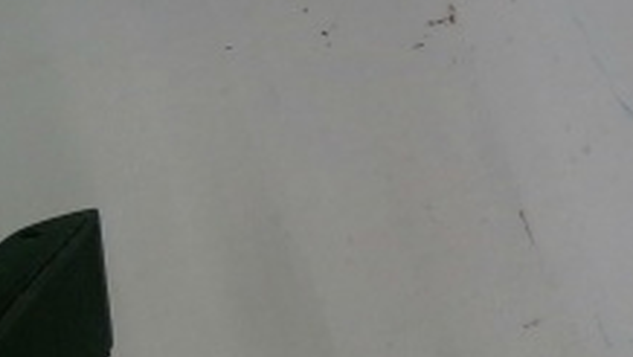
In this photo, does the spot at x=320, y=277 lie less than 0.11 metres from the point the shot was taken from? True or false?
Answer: False
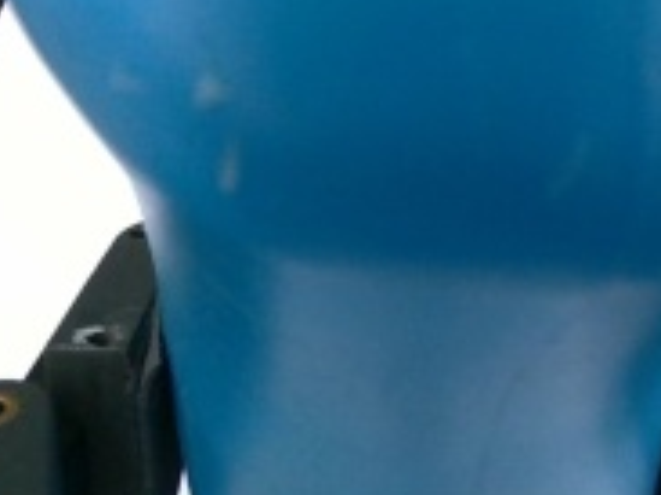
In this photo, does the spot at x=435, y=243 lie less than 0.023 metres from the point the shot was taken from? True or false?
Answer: False
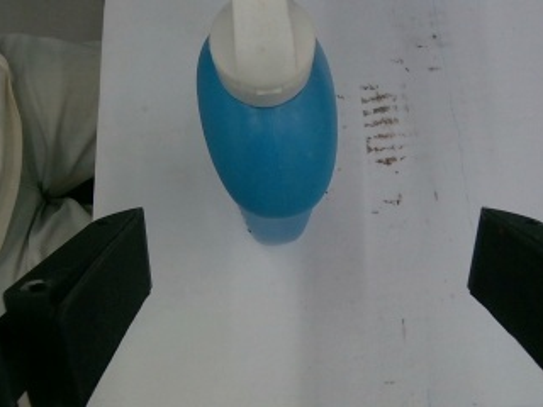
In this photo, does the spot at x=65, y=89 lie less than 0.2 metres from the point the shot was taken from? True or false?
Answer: False
